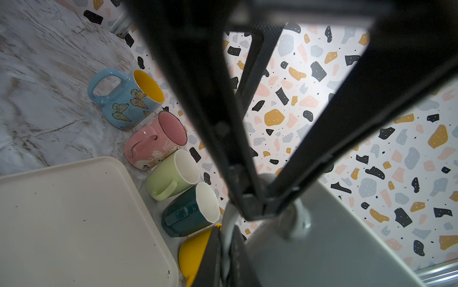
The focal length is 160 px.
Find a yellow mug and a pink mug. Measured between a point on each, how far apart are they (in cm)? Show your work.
Yellow mug: pixel (193, 247), depth ≈ 33.3 cm
Pink mug: pixel (161, 138), depth ≈ 32.3 cm
Difference in the image plane ≈ 22.0 cm
Depth difference = 33.3 - 32.3 = 1.0 cm
Straight-line distance = √(difference in the image plane² + depth difference²) = √(22.0² + 1.0²) = 22.0 cm
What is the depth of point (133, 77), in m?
0.330
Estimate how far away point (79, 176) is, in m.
0.263
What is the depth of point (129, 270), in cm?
25.8
